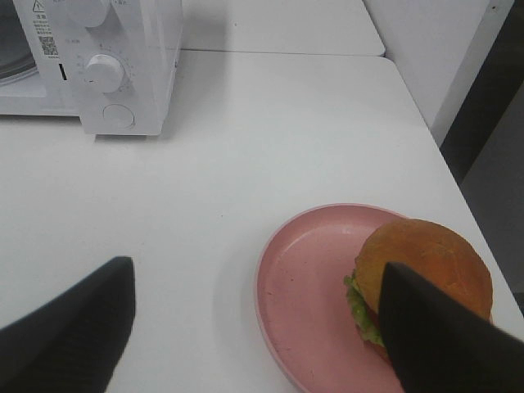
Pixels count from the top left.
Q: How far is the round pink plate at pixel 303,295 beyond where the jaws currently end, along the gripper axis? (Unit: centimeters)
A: 20.3 centimeters
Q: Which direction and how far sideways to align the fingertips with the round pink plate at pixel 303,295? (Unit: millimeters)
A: right: 41 millimeters
